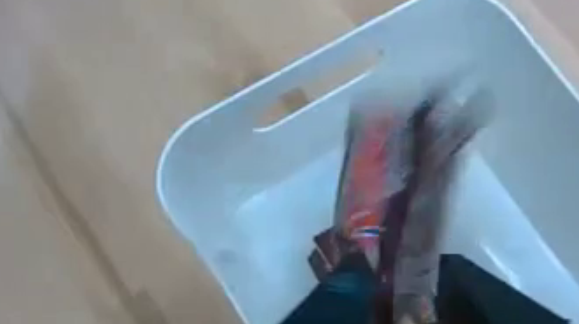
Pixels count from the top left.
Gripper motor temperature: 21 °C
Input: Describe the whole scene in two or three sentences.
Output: A gripper is holding what look like wrapped packets over an open plastic bin. The bin rests on a wooden surface and has a cut-out handle in one side. The packets are blurred, which suggests motion.
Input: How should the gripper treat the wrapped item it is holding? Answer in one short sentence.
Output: Hold it gently but securely so the wrapper isn't crushed or torn.
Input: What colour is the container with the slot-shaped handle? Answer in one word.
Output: White
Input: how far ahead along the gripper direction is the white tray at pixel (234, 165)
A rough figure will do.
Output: about 4 inches
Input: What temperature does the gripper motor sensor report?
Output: 21 °C
